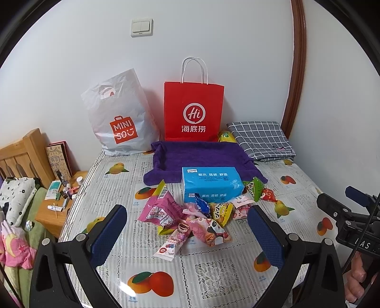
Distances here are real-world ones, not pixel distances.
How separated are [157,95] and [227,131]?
1.206ft

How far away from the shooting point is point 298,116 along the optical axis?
2.038ft

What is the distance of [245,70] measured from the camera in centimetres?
53.6

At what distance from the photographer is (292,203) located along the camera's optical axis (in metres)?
0.361

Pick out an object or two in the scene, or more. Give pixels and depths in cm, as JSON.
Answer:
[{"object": "snacks", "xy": [206, 229], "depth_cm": 24.9}]

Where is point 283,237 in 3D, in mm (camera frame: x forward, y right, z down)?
(63, 56, 43)

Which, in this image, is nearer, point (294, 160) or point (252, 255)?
point (252, 255)

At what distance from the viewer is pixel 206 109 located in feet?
1.721

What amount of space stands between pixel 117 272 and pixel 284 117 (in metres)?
0.994

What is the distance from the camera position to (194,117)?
539 mm

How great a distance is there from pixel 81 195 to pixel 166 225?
286 millimetres

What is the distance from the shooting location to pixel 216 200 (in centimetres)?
36.6

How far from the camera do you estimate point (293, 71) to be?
521 millimetres

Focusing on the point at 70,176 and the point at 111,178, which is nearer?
the point at 111,178

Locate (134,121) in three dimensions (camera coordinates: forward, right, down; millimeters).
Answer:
(474, -184, -152)

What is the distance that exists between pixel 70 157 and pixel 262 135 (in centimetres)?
105.3

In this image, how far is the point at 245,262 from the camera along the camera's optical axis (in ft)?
0.751

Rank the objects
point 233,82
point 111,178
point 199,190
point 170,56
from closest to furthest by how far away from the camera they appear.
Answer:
point 199,190 → point 111,178 → point 170,56 → point 233,82
